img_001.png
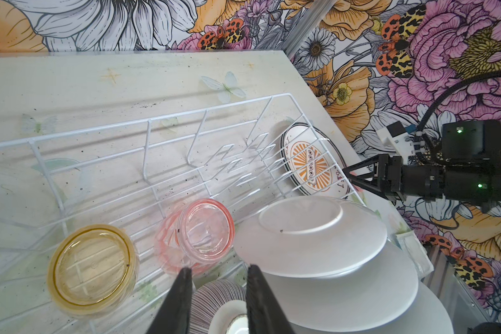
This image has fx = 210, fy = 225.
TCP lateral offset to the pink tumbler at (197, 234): Left: 2.2 cm.
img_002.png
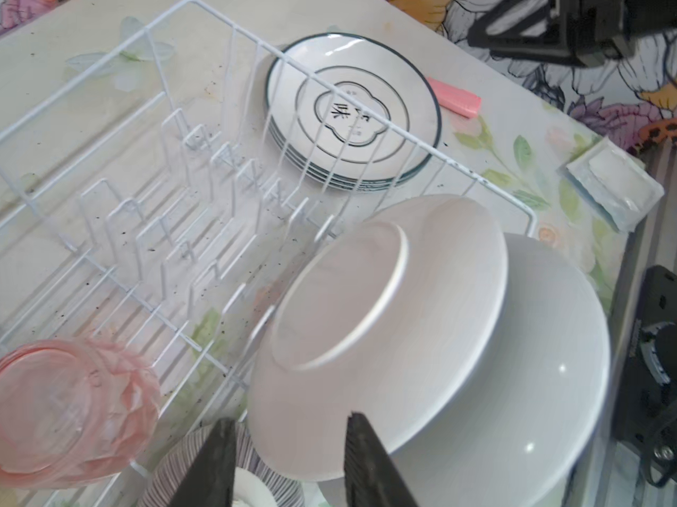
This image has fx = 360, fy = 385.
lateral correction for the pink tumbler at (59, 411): Left.
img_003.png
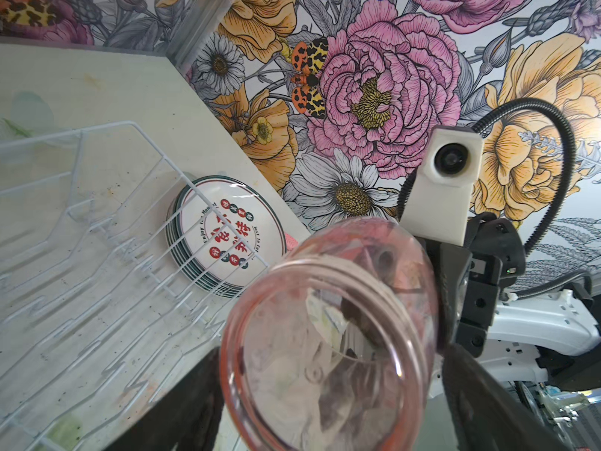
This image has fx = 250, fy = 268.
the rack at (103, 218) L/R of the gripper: Left.
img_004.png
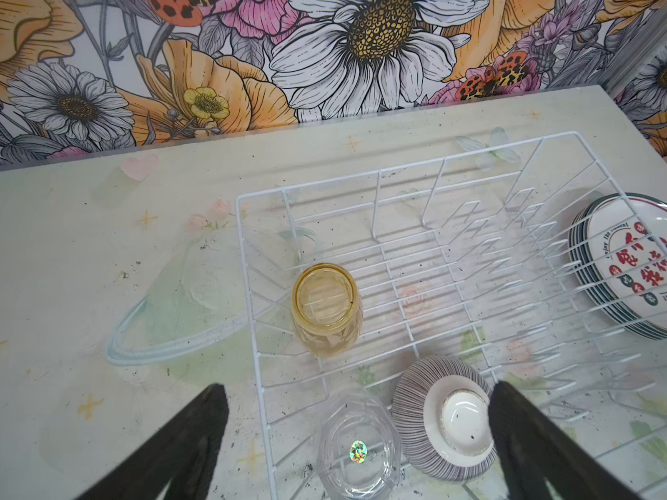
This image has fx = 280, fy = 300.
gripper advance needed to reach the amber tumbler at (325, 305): 14.3 cm.
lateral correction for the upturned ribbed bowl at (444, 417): Right.
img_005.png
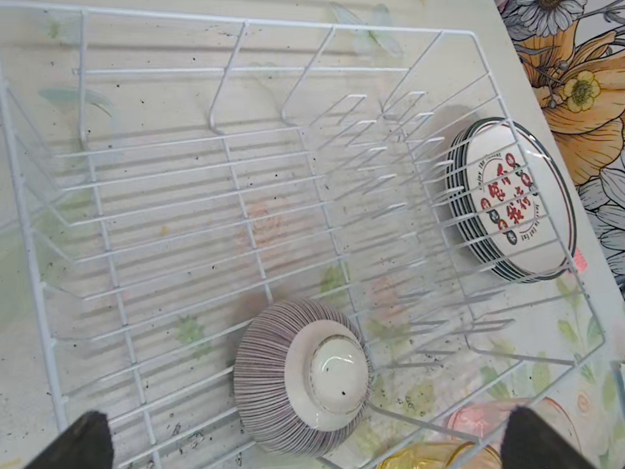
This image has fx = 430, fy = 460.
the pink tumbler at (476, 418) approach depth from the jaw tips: 23.9 cm.
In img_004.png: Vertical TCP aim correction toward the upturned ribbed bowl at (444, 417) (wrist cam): Down.
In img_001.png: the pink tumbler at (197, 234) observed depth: 21.6 cm.
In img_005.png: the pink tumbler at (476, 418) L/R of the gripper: Right.
